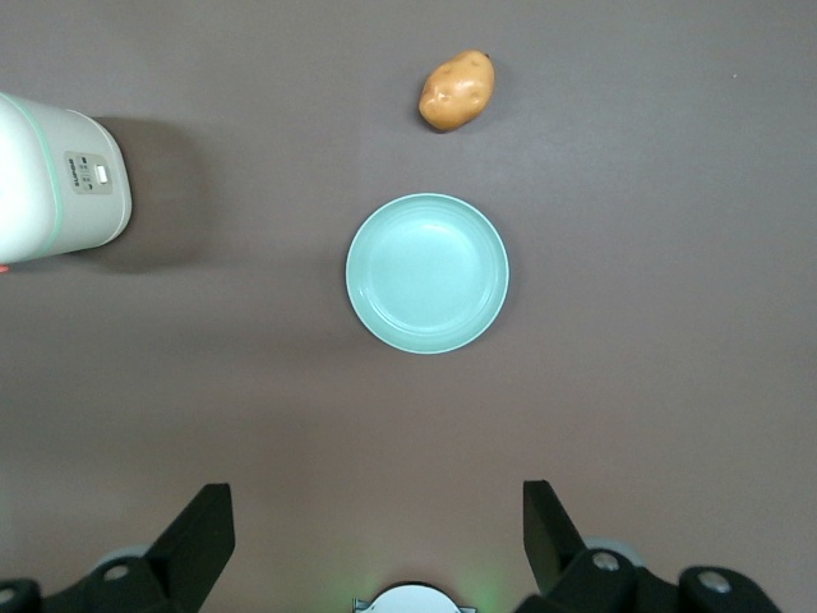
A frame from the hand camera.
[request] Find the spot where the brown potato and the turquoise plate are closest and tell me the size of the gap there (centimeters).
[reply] around 7.1 cm
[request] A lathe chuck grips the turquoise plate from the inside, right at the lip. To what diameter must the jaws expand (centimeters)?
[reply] around 18.2 cm
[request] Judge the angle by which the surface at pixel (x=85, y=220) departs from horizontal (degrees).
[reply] around 88°
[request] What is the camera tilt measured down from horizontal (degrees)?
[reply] around 77°
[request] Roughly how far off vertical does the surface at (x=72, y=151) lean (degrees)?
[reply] around 3°
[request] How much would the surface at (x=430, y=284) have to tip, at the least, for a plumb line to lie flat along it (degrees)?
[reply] around 89°
